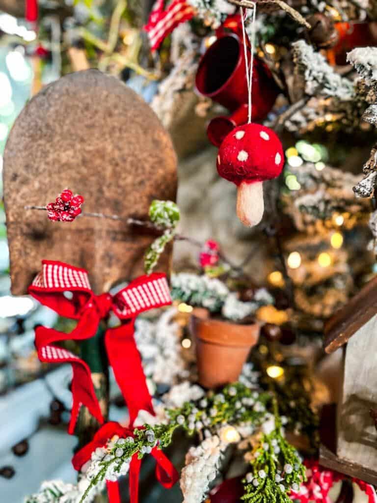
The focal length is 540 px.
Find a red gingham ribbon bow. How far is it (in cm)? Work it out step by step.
Pixel: (89, 326)
Opposite edges: (72, 266), (132, 423)
Size in the image = sqrt((132 - 72)^2 + (423 - 266)^2) = 168 px
Actual size ≈ 15.5 cm
Depth = focal length * actual size / size in the image = 540 * 15.5 / 168 = 49.8 cm
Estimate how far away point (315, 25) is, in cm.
50.7
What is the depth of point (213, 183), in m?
0.758
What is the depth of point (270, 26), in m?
0.556
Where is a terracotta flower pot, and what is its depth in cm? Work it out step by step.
Pixel: (222, 349)
Opposite edges: (207, 387), (231, 321)
Size in the image = sqrt((231 - 207)^2 + (387 - 321)^2) = 70 px
Actual size ≈ 7.2 cm
Depth = focal length * actual size / size in the image = 540 * 7.2 / 70 = 55.5 cm
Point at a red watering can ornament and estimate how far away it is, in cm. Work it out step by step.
Pixel: (233, 81)
Opposite edges: (228, 18), (238, 125)
Size in the image = sqrt((238 - 228)^2 + (125 - 18)^2) = 107 px
Actual size ≈ 10.4 cm
Depth = focal length * actual size / size in the image = 540 * 10.4 / 107 = 52.5 cm
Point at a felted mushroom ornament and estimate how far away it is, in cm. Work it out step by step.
Pixel: (250, 167)
Opposite edges: (248, 226), (252, 123)
Size in the image = sqrt((252 - 248)^2 + (226 - 123)^2) = 103 px
Actual size ≈ 7.9 cm
Depth = focal length * actual size / size in the image = 540 * 7.9 / 103 = 41.4 cm
